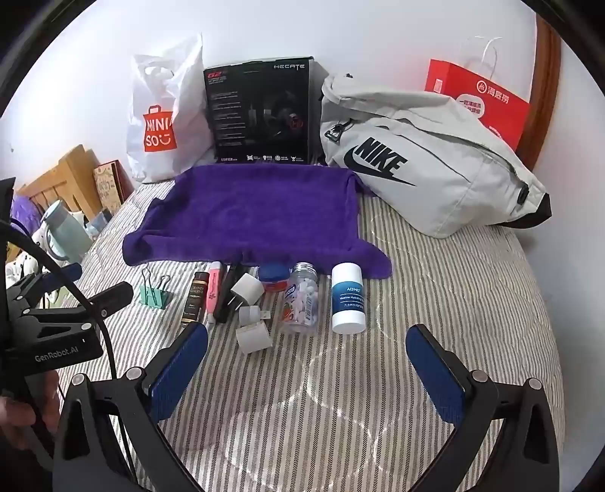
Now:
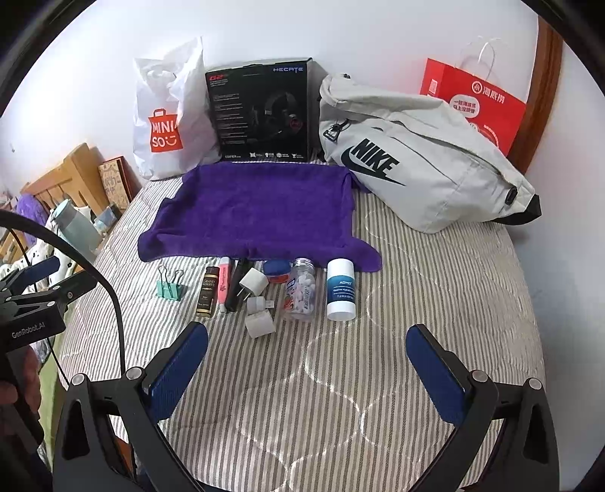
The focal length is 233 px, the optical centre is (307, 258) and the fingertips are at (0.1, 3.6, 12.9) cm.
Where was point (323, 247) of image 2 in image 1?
[327, 250]
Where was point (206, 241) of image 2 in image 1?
[197, 244]
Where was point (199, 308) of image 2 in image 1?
[185, 318]
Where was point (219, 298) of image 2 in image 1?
[207, 307]
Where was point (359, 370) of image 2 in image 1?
[370, 390]
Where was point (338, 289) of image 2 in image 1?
[346, 297]
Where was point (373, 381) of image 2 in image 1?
[387, 402]
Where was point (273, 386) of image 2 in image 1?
[270, 410]
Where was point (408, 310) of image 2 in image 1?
[422, 321]
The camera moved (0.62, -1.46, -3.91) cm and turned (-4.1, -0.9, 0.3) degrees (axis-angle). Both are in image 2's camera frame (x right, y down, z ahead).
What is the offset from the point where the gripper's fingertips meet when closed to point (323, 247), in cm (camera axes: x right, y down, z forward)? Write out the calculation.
Same point in image 1: (327, 250)
Lens distortion: small
With the camera's turn undone = (327, 250) rotated by (4.1, 0.9, -0.3) degrees = (331, 233)
Disparity in y = 233 - 247 = -14 px
Pixels from centre = 233 - 258 = -25 px
Depth = (focal length × move down - pixels from centre × move ahead) / disparity = (233 × (-1.46) - (-25) × (-3.91)) / (-14) = (-340.18 - 97.75) / (-14) = -437.93 / (-14) = 31.3 cm
Right of the camera = (x - centre x) × depth / focal length = (323 - 307) × 31.3 / 233 = 2.1 cm
Down from the camera = (y - centre y) × depth / focal length = (247 - 258) × 31.3 / 233 = -1.5 cm
Offset = (right, down, depth) - fingertips = (2.1, -1.5, 31.3) - (0.1, 3.6, 12.9) = (2.0, -5.1, 18.4) cm
Between the fingers? no
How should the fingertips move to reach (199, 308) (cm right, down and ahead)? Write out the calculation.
Same point in image 1: (185, 318)
Lens distortion: too large to triangulate
Depth by eye ≈ 29.0 cm
Right of the camera ≈ -14.8 cm
Down from the camera ≈ 6.9 cm
Offset = (right, down, depth) - fingertips = (-14.8, 6.9, 29.0) - (0.1, 3.6, 12.9) = (-14.9, 3.3, 16.1) cm
Between the fingers? no
